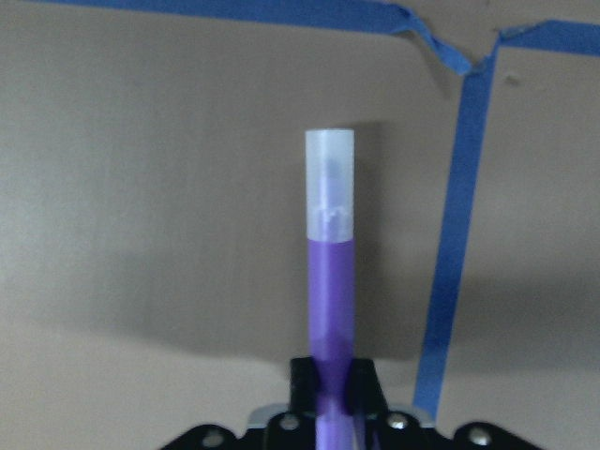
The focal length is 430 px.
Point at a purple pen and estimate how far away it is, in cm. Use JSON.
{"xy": [330, 147], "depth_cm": 13.8}
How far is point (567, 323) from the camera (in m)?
0.162
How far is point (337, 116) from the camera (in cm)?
15.0
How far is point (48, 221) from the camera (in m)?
0.159
